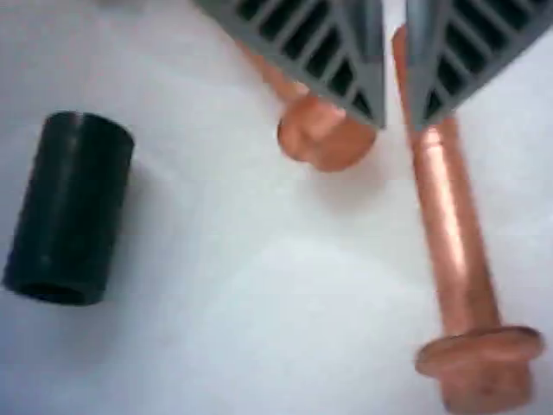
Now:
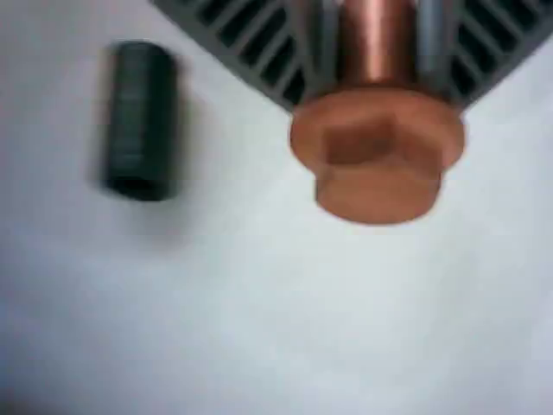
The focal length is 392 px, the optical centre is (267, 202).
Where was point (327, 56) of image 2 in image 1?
moved
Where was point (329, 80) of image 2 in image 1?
moved
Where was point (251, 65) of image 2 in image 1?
on the gripper
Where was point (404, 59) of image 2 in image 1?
moved
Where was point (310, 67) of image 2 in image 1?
moved
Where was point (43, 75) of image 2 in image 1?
out of view
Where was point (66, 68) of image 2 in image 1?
out of view
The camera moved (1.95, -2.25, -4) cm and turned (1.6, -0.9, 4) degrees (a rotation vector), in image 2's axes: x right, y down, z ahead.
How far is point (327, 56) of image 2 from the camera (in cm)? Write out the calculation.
Same point in image 1: it moved, so can't triangulate
Depth by eye ~ 8.0 cm
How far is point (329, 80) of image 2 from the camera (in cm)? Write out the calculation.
Same point in image 1: it moved, so can't triangulate
Depth by eye ~ 8.0 cm
